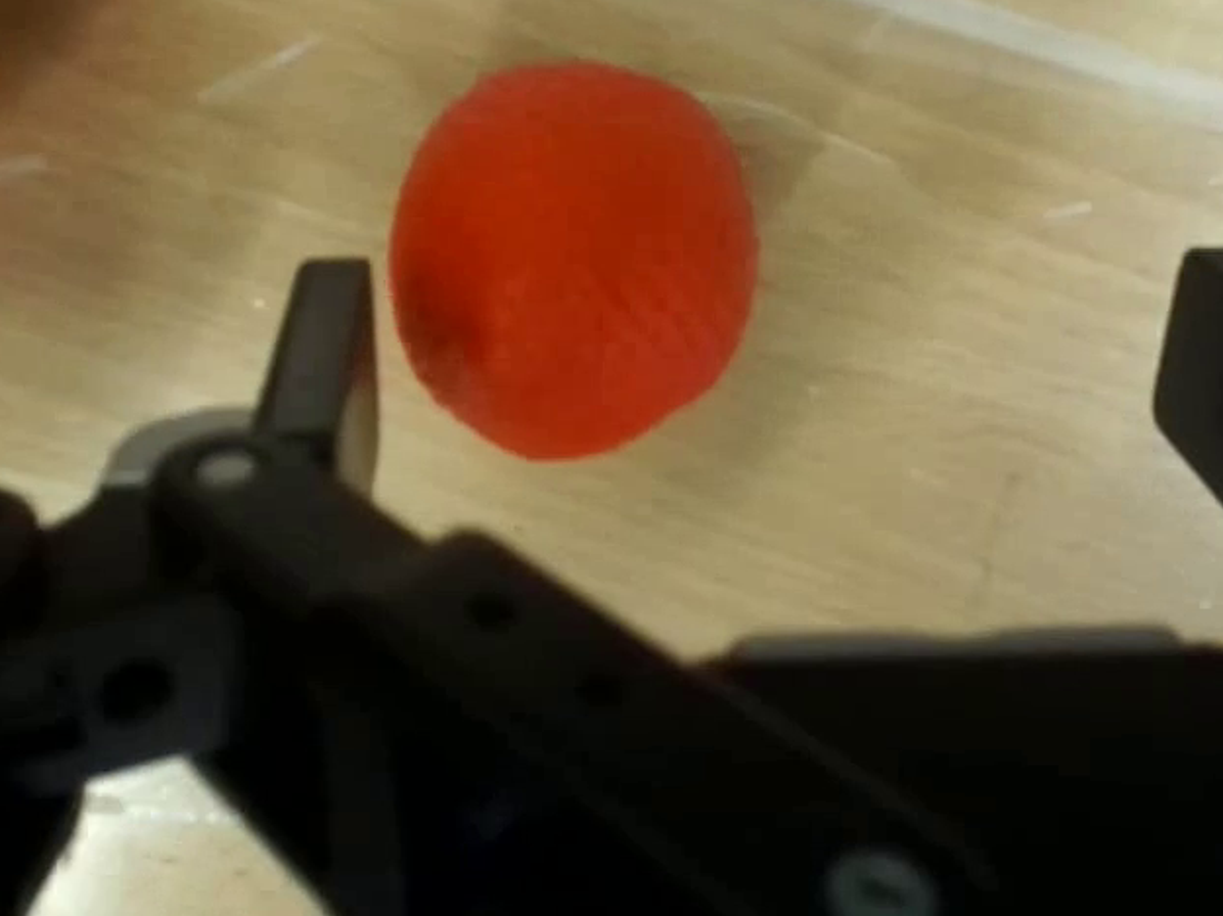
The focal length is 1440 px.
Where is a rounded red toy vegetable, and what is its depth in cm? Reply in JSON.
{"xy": [570, 222], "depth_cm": 14.6}
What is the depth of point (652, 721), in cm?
7.8
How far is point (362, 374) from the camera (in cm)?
13.4
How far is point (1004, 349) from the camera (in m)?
0.188
